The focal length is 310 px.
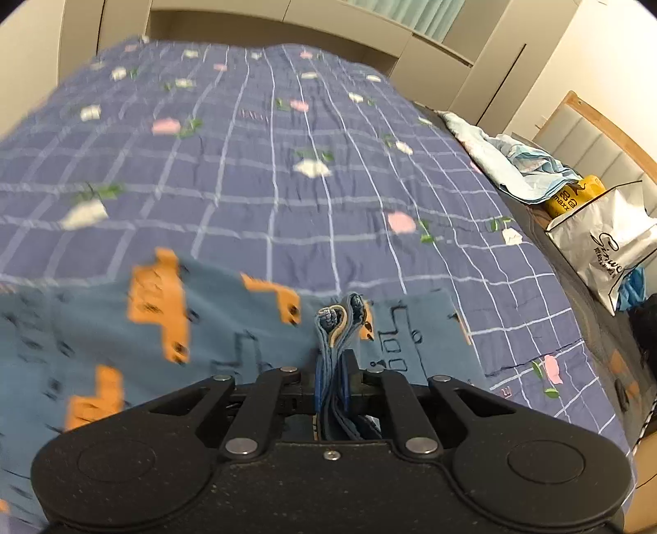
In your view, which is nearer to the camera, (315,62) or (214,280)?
(214,280)

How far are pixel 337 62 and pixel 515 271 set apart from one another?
924 millimetres

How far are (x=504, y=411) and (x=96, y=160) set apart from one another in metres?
0.43

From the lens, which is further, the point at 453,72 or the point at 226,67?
the point at 453,72

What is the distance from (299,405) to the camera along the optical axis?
10.1 cm

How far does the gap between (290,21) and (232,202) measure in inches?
57.47

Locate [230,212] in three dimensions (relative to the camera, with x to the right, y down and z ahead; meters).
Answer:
(-0.106, -0.073, 0.299)

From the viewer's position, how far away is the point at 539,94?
1.48 metres

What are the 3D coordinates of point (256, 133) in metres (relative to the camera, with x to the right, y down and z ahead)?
(-0.119, -0.229, 0.422)

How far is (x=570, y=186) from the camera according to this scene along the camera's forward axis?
31.52 inches

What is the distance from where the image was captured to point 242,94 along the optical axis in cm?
51.6

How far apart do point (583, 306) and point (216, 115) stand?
33.84 inches

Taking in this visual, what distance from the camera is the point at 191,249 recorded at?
24.8 centimetres

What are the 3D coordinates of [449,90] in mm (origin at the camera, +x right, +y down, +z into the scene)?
(725, -1199, 1544)

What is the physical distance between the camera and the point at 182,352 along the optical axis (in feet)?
0.60

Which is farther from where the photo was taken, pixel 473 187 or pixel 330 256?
pixel 473 187

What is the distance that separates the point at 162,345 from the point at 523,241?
1.746 feet

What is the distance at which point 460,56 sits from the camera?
1.37 m

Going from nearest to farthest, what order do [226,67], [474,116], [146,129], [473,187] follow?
[146,129], [473,187], [226,67], [474,116]

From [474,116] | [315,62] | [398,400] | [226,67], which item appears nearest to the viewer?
[398,400]

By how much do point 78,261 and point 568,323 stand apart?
2.021 feet

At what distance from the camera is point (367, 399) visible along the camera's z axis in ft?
0.32

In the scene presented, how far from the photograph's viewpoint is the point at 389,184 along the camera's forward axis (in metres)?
0.41
